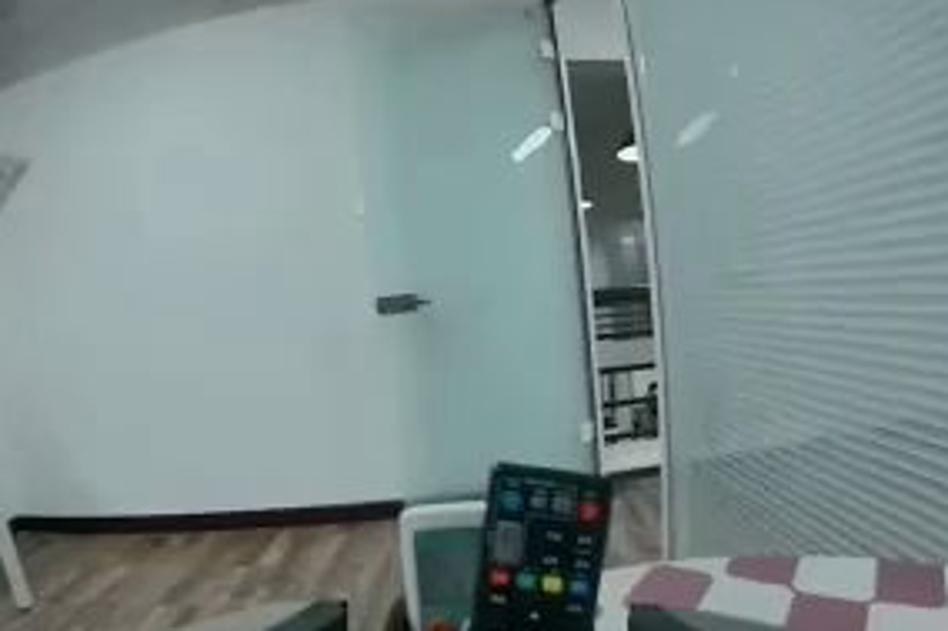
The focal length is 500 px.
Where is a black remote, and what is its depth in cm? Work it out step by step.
Location: (542, 545)
Edge pixels: (483, 575), (595, 590)
Apparent size = √((595 − 483)² + (590 − 575)²) = 113 px
True size ≈ 4.3 cm
Distance = focal length × true size / apparent size = 500 × 4.3 / 113 = 19.0 cm
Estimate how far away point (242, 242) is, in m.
2.143
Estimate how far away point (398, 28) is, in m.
2.062
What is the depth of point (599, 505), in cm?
18.1
